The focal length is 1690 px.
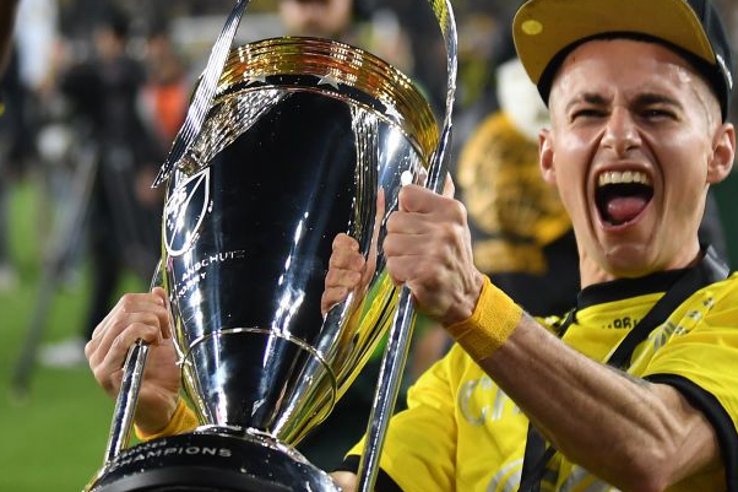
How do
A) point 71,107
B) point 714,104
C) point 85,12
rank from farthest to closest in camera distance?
point 85,12 > point 71,107 > point 714,104

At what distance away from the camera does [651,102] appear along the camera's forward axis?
2052mm

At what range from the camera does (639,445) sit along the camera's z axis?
1793 mm

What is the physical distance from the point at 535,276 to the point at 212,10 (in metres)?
25.2

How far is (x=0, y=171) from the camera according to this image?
14.5 meters

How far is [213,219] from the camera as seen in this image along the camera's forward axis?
6.10 feet

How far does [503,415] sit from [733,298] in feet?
1.07

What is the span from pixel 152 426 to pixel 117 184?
839cm

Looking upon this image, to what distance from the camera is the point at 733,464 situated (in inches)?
75.0

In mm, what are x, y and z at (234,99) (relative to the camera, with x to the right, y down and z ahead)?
(-154, -168, 1956)

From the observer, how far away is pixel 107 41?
444 inches

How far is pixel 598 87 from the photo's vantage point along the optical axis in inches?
81.6

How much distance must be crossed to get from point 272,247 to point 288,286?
0.16 feet

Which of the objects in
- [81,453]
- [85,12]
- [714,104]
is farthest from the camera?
[85,12]

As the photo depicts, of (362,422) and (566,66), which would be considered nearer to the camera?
(566,66)

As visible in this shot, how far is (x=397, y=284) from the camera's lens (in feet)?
5.45

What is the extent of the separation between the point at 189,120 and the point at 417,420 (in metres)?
0.57

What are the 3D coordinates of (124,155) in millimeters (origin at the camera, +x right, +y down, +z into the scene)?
(-1496, -554, 10427)

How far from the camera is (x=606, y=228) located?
6.90 ft

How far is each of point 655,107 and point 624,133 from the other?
6cm

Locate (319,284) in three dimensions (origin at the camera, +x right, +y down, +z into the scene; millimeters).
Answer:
(-53, 41, 1814)

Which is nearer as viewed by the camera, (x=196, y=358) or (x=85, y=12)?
(x=196, y=358)

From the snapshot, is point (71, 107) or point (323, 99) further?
point (71, 107)
